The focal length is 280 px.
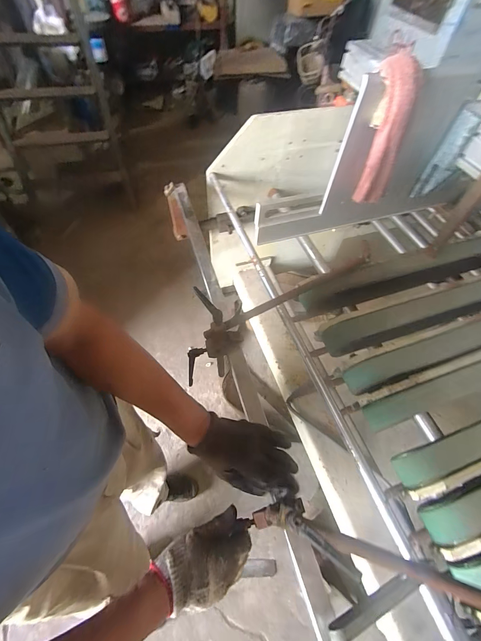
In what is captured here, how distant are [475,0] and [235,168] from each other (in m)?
1.820

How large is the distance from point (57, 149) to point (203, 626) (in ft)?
9.262

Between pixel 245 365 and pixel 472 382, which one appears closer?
pixel 472 382

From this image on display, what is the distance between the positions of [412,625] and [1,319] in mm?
1078

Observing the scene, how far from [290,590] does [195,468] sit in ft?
1.772

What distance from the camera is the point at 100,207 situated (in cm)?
219.2

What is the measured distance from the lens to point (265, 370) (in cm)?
143.5

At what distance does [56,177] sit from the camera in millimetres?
2113

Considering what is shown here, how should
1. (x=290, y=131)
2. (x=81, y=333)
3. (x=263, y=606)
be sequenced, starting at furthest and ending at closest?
(x=263, y=606), (x=290, y=131), (x=81, y=333)

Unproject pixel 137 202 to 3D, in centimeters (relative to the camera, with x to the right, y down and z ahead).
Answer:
(-84.4, -96.4, 231.3)

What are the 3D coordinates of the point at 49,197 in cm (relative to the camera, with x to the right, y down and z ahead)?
(-143.0, -92.7, 212.3)

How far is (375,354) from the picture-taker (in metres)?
0.525

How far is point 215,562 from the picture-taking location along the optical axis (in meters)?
0.371

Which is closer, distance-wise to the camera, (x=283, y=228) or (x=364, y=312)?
(x=364, y=312)

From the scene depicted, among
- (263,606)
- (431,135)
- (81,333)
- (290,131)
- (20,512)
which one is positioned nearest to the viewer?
(20,512)

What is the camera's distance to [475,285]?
24.86 inches

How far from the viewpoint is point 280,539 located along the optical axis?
3.582 ft

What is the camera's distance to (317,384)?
0.531 m

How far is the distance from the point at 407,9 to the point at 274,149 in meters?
1.961

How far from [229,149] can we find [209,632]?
5.061ft

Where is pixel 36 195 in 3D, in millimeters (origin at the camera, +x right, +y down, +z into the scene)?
(-1506, -927, 2092)

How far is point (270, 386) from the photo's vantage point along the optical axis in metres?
1.399

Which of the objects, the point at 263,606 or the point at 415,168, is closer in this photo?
the point at 415,168
